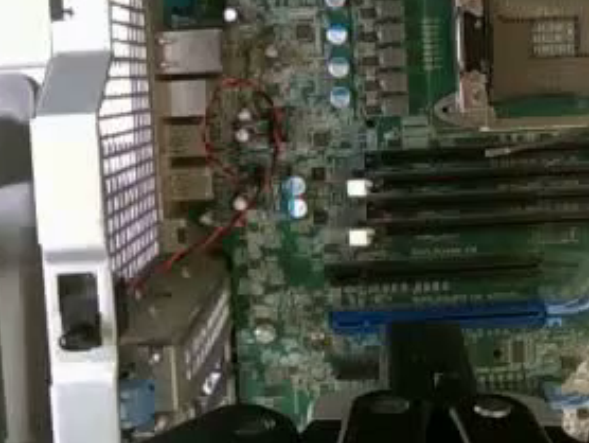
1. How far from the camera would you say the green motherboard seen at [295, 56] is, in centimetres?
35.6 cm
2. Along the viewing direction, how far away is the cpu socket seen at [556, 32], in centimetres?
34.1 cm
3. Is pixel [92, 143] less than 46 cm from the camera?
yep
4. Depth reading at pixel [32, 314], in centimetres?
39.9 cm
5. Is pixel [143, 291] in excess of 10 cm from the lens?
yep
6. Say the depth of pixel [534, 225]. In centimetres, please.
36.0 cm
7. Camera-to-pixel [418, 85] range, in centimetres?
35.4 cm
